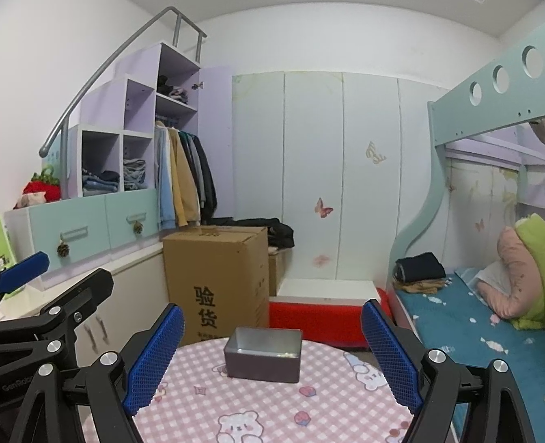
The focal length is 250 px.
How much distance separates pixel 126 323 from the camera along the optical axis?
867mm

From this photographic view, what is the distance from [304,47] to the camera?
150.3 cm

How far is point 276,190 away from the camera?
1709 millimetres

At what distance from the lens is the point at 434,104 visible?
50.66 inches

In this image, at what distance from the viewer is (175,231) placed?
4.390ft

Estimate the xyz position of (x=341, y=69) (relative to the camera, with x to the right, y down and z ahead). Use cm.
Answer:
(48.0, -107.6, 148.2)

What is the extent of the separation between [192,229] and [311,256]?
84.1 centimetres

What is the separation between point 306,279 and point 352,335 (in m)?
0.531

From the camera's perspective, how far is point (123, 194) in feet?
3.284

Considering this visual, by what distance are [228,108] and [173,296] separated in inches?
50.02

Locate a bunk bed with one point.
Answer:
[498,337]

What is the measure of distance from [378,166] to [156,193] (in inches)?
53.75

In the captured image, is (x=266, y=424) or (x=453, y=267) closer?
(x=266, y=424)

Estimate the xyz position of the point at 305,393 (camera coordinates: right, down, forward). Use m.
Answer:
(0.062, 0.308, 0.374)

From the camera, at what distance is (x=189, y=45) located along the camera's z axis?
1605 mm

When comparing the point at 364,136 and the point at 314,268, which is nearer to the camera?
the point at 364,136

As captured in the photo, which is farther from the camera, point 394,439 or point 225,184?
point 225,184

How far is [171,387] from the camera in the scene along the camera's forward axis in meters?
0.374
